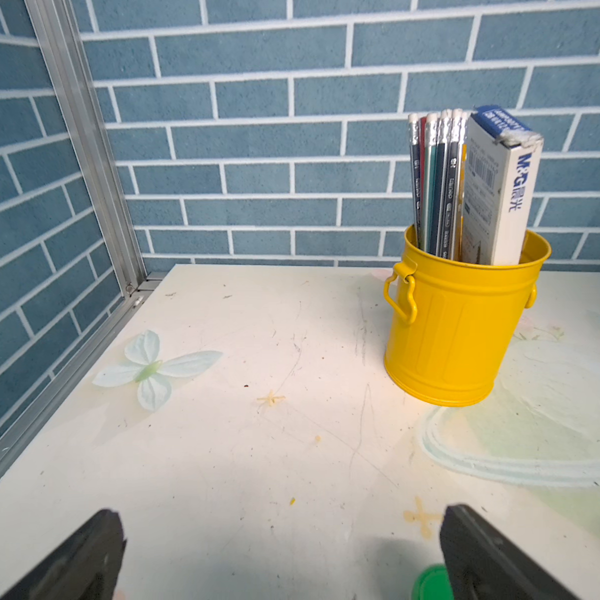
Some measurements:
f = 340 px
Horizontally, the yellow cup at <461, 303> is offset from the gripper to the right.
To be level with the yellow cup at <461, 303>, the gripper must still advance 0.14 meters.
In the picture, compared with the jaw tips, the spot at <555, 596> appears lower.
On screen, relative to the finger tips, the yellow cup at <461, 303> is higher.
